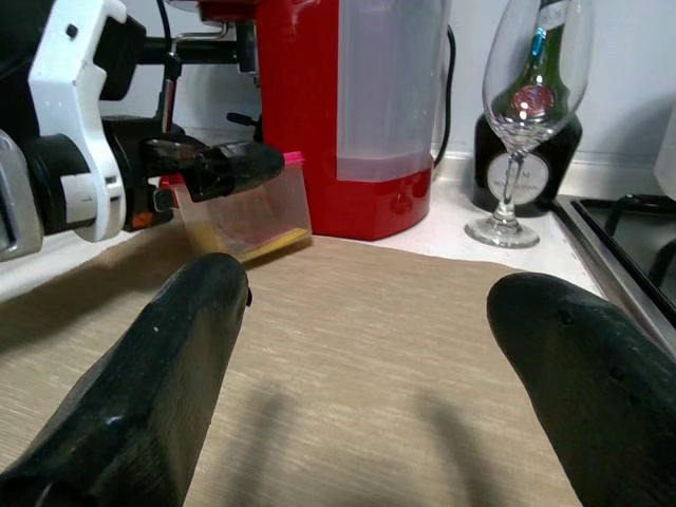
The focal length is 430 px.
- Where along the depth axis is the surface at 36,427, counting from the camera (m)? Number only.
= 0.176
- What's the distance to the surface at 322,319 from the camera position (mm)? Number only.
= 256
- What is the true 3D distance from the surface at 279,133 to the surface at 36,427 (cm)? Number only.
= 25.8
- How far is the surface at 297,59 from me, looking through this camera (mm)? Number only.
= 326
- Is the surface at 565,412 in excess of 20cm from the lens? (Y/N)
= N
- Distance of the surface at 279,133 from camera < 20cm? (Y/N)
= N
